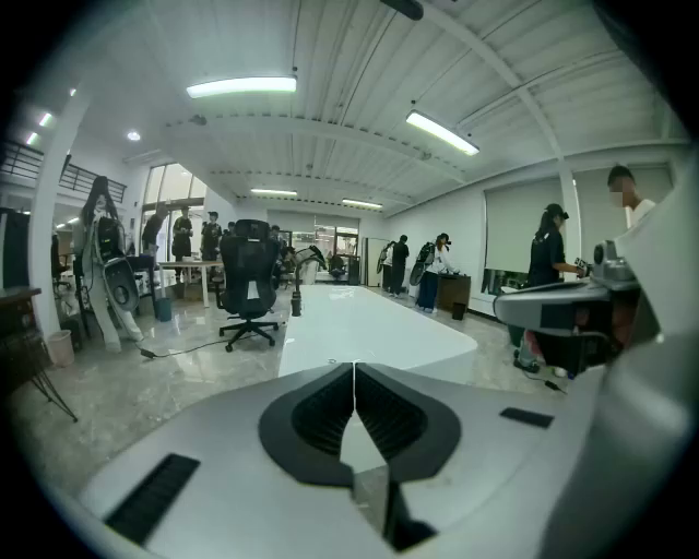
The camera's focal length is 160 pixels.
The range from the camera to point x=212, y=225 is 3.46 m.
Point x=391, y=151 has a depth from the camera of 2.19 m.
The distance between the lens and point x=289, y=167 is 3.14 m.
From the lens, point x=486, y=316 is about 2.60 m away.
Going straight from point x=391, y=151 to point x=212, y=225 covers 4.49 m.
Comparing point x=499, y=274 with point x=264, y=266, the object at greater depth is point x=499, y=274.
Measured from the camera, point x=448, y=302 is 3.14 m away.
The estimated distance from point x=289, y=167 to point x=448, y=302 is 4.52 m.
